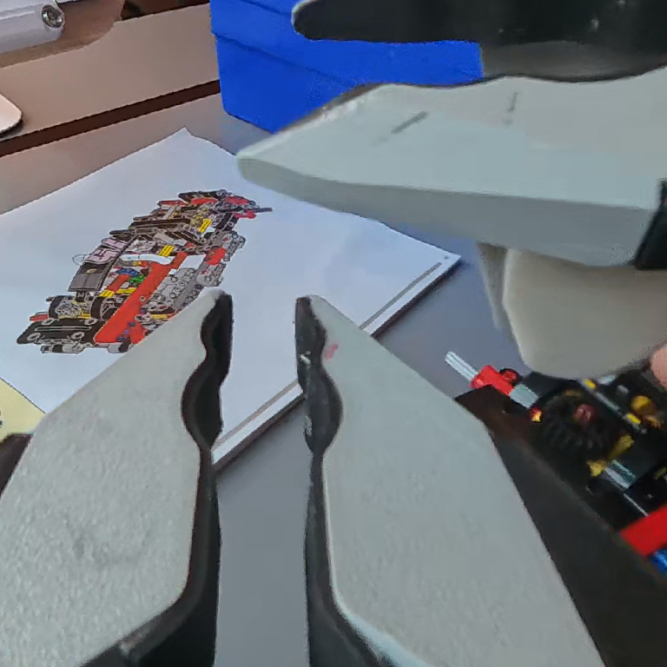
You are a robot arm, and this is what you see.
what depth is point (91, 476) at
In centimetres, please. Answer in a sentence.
Point (91, 476) has a depth from the camera of 8.4 centimetres.

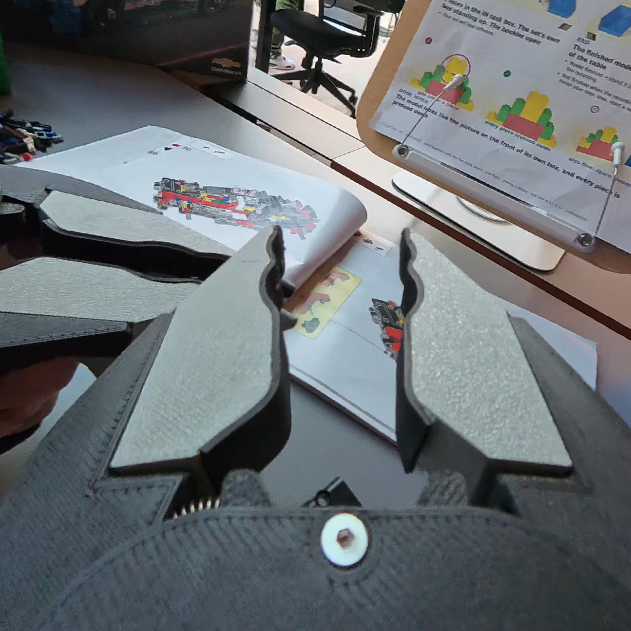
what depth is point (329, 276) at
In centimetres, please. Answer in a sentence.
Point (329, 276) has a depth from the camera of 33.7 centimetres.

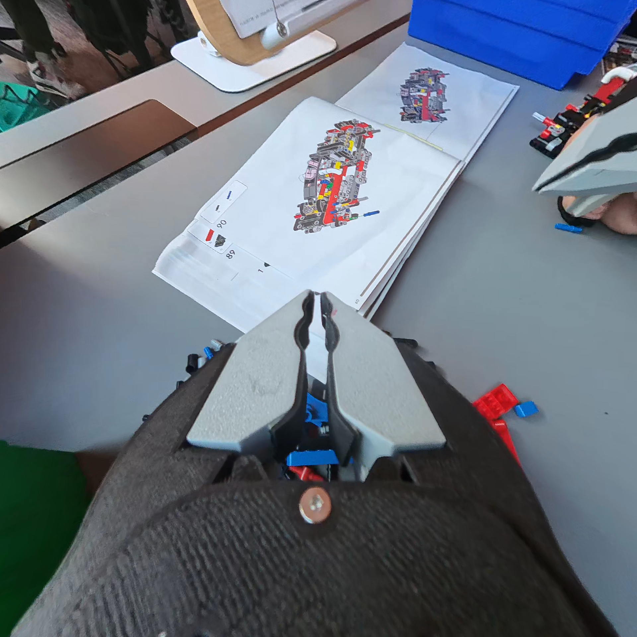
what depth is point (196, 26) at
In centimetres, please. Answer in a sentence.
Point (196, 26) has a depth from the camera of 188.5 centimetres.

